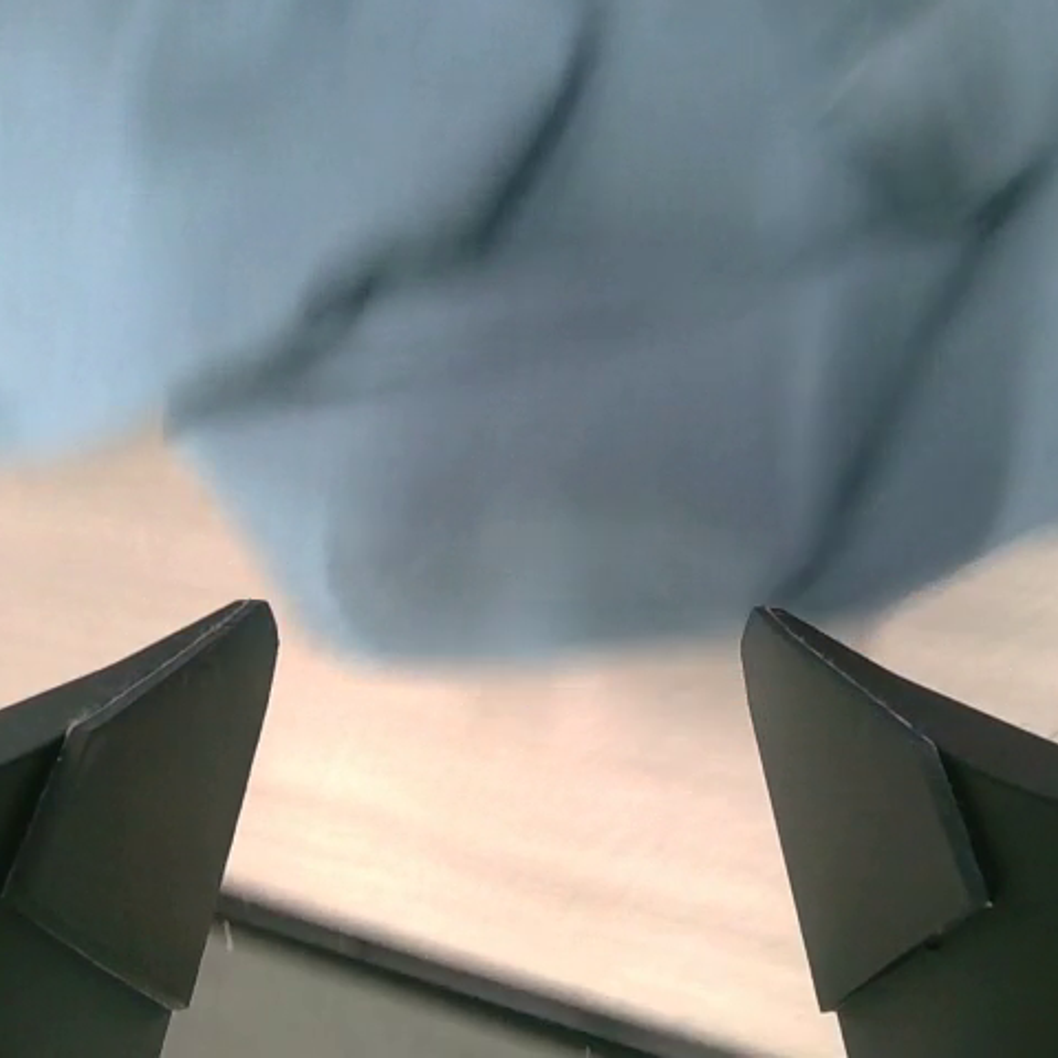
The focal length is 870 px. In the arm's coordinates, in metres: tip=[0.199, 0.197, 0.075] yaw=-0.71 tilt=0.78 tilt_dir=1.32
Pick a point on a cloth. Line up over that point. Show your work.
Cloth: pixel (571, 325)
Going straight down, the gripper lands at: (613, 559)
Gap right in the image ≈ -0.011 m
Gap up in the image ≈ 0.054 m
Image right, in the arm's axes = (cos(yaw), sin(yaw)) = (cos(-0.71), sin(-0.71)) = (0.758, -0.652)
Image up, in the arm's axes = (-sin(yaw), cos(yaw)) = (0.652, 0.758)
Move = gap right × image right + gap up × image up = -0.011 × (0.758, -0.652) + 0.054 × (0.652, 0.758) = (0.027, 0.048) m
Target = tip + move = (0.199, 0.197) + (0.027, 0.048) = (0.226, 0.245) m
Length of the move = √(0.027² + 0.048²) = 0.055 m
Lined up already (within 0.02 m)? 0.055 ≥ 0.02, so no
